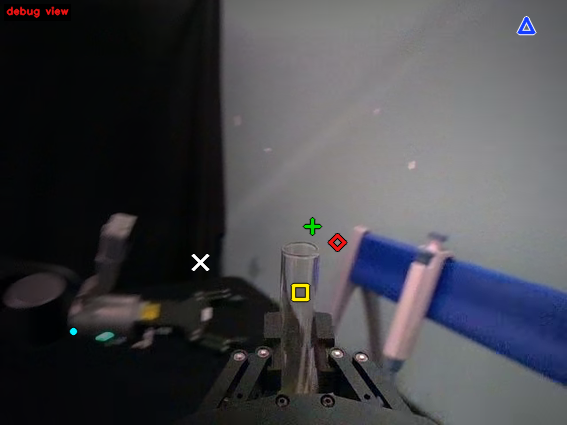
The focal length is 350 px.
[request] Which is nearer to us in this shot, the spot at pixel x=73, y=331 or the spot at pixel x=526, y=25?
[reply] the spot at pixel x=526, y=25
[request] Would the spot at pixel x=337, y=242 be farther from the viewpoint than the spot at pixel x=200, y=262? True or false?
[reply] false
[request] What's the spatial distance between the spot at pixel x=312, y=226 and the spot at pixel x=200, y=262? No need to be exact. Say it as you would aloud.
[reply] fifty centimetres
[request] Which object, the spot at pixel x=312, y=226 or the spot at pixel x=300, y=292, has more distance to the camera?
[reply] the spot at pixel x=312, y=226
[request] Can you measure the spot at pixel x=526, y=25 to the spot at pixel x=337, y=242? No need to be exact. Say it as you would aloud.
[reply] forty-two centimetres
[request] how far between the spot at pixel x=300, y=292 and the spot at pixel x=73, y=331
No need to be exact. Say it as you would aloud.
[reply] forty-two centimetres
